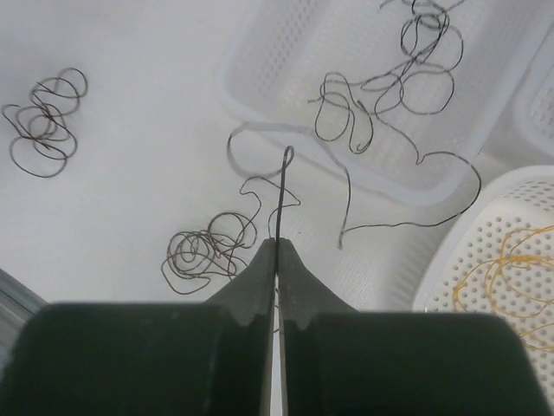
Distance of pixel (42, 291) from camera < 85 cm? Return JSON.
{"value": true}
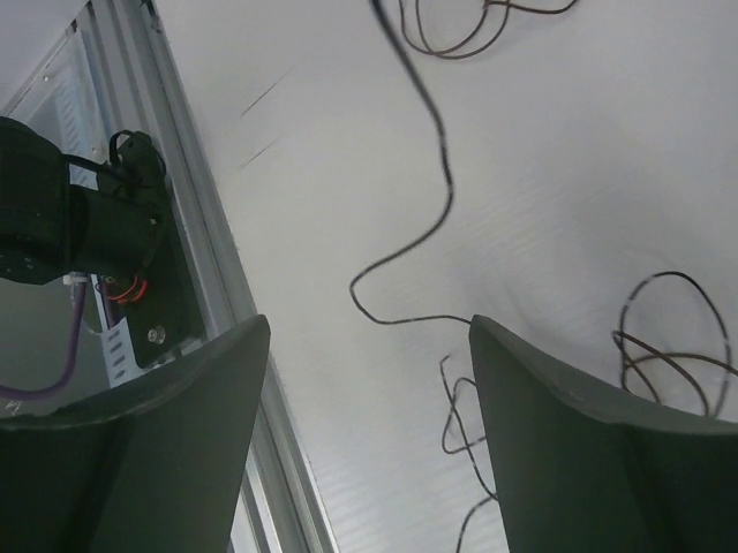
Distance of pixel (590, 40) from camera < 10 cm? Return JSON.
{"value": false}
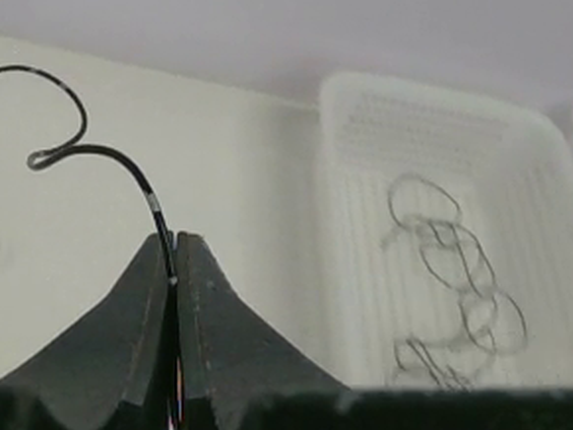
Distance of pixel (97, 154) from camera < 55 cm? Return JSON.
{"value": false}
